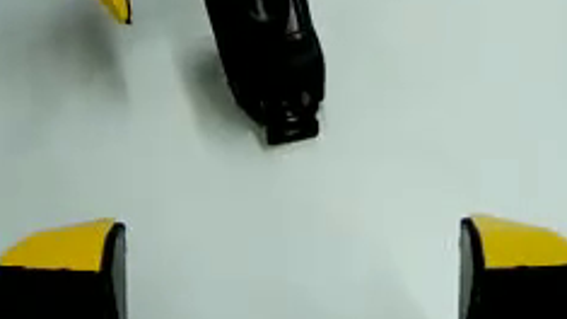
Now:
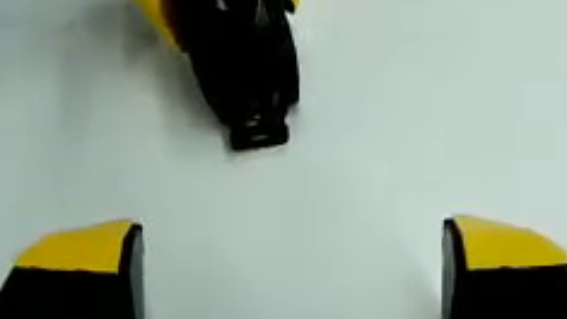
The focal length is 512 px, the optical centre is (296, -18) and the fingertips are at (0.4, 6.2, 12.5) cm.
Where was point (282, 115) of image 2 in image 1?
[312, 112]
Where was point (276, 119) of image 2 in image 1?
[307, 116]
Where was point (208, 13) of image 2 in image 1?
[244, 23]
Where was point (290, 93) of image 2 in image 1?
[317, 93]
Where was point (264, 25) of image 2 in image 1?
[295, 33]
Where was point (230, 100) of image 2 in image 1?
[261, 101]
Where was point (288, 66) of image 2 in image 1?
[315, 69]
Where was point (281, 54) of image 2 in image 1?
[309, 58]
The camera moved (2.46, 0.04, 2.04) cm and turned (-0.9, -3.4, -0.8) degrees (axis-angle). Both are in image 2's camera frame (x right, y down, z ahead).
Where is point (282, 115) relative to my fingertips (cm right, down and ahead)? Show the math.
Match in image 1: (312, 112)
Lens distortion: small
Without the rotation = (312, 112) rotated by (0.9, 3.4, 0.8) degrees = (341, 104)
Disparity in x = 341 - 282 = 59 px
Pixels from centre = 341 - 296 = 45 px
Depth = (focal length × move right - pixels from centre × move ahead) / disparity = (512 × 2.46 - 45 × 2.04) / 59 = (1259.52 - 91.8) / 59 = 1167.72 / 59 = 19.8 cm
Right of the camera ≈ -0.6 cm
Down from the camera ≈ 5.3 cm
Offset = (right, down, depth) - fingertips = (-0.6, 5.3, 19.8) - (0.4, 6.2, 12.5) = (-1.0, -0.9, 7.3) cm
Between the fingers? no
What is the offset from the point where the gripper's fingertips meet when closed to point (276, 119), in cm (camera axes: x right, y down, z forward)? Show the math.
Match in image 1: (307, 116)
Lens distortion: small
Without the rotation = (307, 116) rotated by (0.9, 3.4, 0.8) degrees = (336, 108)
Disparity in x = 336 - 276 = 60 px
Pixels from centre = 336 - 296 = 40 px
Depth = (focal length × move right - pixels from centre × move ahead) / disparity = (512 × 2.46 - 40 × 2.04) / 60 = (1259.52 - 81.6) / 60 = 1177.92 / 60 = 19.6 cm
Right of the camera = (x - centre x) × depth / focal length = (276 - 296) × 19.6 / 512 = -0.8 cm
Down from the camera = (y - centre y) × depth / focal length = (119 - (-18)) × 19.6 / 512 = 5.2 cm
Offset = (right, down, depth) - fingertips = (-0.8, 5.2, 19.6) - (0.4, 6.2, 12.5) = (-1.2, -1.0, 7.1) cm
Between the fingers? no
